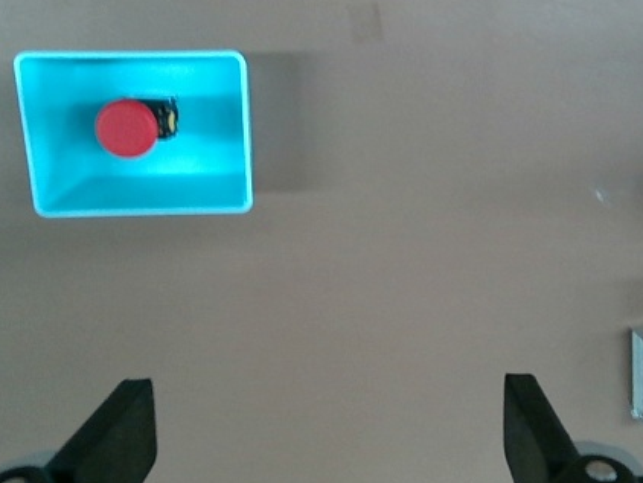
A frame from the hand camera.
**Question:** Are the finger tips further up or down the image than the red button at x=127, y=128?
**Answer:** down

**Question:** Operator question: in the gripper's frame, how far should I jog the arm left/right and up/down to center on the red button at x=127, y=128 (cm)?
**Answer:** left: 14.4 cm and up: 6.8 cm

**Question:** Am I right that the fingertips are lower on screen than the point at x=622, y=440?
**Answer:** no

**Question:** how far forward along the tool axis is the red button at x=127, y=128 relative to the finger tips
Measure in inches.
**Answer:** about 8.5 in

